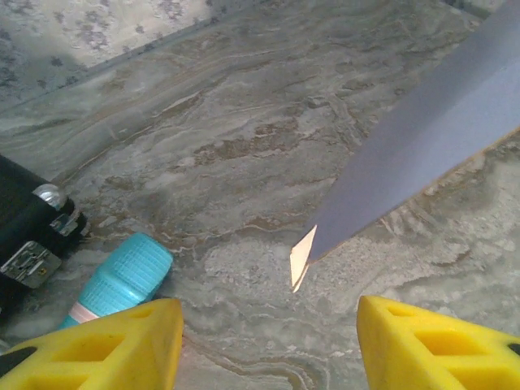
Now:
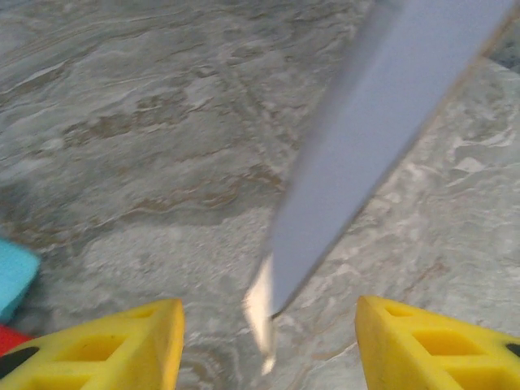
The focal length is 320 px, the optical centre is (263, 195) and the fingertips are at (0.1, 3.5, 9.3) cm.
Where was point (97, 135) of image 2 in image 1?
[221, 156]
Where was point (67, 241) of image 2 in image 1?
[192, 246]
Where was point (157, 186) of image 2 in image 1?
[268, 206]
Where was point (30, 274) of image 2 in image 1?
[166, 268]
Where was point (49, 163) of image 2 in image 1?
[183, 178]
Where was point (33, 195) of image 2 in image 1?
[170, 203]
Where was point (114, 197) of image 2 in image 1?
[231, 212]
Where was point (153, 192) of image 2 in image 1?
[265, 212]
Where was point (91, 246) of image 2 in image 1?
[210, 253]
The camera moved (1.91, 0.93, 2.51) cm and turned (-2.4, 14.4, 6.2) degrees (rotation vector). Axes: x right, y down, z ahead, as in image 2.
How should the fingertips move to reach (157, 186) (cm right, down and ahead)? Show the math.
Same point in image 1: (268, 206)
Lens distortion: small
Corrected for the turn = (268, 206) rotated by (2.4, -14.4, -6.2) degrees = (187, 196)
Disparity in x = 187 - 157 = 30 px
Pixels from centre = 187 - 263 = -76 px
Depth = (focal length * move right - pixels from centre * move ahead) / disparity = (320 * 1.91 - (-76) * 2.51) / 30 = (611.2 - (-190.76)) / 30 = 801.96 / 30 = 26.7 cm
Right of the camera = (x - centre x) * depth / focal length = (157 - 263) * 26.7 / 320 = -8.8 cm
Down from the camera = (y - centre y) * depth / focal length = (186 - 195) * 26.7 / 320 = -0.8 cm
Offset = (right, down, depth) - fingertips = (-8.8, -0.8, 26.7) - (0.1, 3.5, 9.3) = (-8.9, -4.3, 17.4) cm
Is that point where the fingertips would close? no
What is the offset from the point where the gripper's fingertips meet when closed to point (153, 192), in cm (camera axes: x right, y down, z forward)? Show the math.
Same point in image 1: (265, 212)
Lens distortion: small
Corrected for the turn = (265, 212) rotated by (2.4, -14.4, -6.2) degrees = (184, 203)
Disparity in x = 184 - 153 = 31 px
Pixels from centre = 184 - 263 = -79 px
Depth = (focal length * move right - pixels from centre * move ahead) / disparity = (320 * 1.91 - (-79) * 2.51) / 31 = (611.2 - (-198.29)) / 31 = 809.49 / 31 = 26.1 cm
Right of the camera = (x - centre x) * depth / focal length = (153 - 263) * 26.1 / 320 = -9.0 cm
Down from the camera = (y - centre y) * depth / focal length = (192 - 195) * 26.1 / 320 = -0.2 cm
Offset = (right, down, depth) - fingertips = (-9.0, -0.2, 26.1) - (0.1, 3.5, 9.3) = (-9.1, -3.7, 16.8) cm
Is that point where the fingertips would close? no
